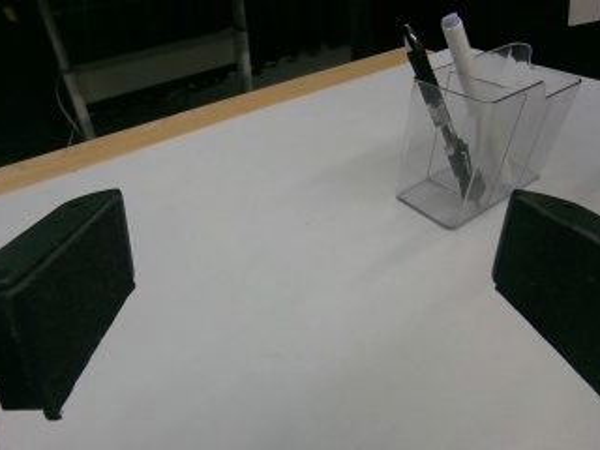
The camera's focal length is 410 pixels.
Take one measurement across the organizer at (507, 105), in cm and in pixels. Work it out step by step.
Real size ≈ 16.2 cm
Edge pixels: (435, 220), (515, 44)
Size in the image = √((515 − 435)² + (220 − 44)²) = 193 px
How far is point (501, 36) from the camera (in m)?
1.010
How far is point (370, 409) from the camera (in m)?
0.206
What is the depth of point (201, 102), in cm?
222.3
